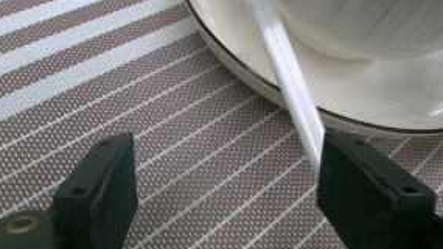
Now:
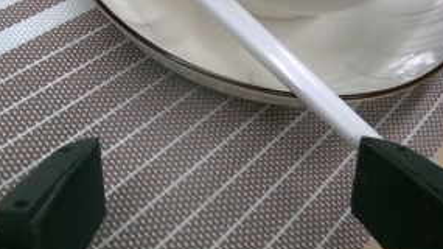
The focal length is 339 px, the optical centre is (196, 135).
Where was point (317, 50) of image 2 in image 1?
[375, 91]
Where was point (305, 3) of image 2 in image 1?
[381, 52]
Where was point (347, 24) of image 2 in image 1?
[399, 70]
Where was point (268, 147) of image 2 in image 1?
hidden
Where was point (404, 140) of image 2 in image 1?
out of view
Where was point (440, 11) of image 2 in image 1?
out of view
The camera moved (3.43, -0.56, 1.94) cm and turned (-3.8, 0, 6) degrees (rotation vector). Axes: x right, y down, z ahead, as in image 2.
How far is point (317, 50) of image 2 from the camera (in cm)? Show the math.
Match in image 1: (375, 91)
Lens distortion: small
With the camera's turn undone = (375, 91) rotated by (3.8, 0, -6) degrees = (370, 49)
Shift in x = 370 - 317 = 53 px
Pixels from centre = 370 - 196 = 174 px
Depth = (focal length * move right - pixels from centre * move ahead) / shift = (339 * 3.43 - 174 * 1.94) / 53 = (1162.77 - 337.56) / 53 = 825.21 / 53 = 15.6 cm
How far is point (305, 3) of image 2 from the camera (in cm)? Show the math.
Match in image 1: (381, 52)
Lens distortion: small
With the camera's turn undone = (381, 52) rotated by (3.8, 0, -6) degrees = (374, 8)
Shift in x = 374 - 305 = 69 px
Pixels from centre = 374 - 196 = 178 px
Depth = (focal length * move right - pixels from centre * move ahead) / shift = (339 * 3.43 - 178 * 1.94) / 69 = (1162.77 - 345.32) / 69 = 817.45 / 69 = 11.8 cm
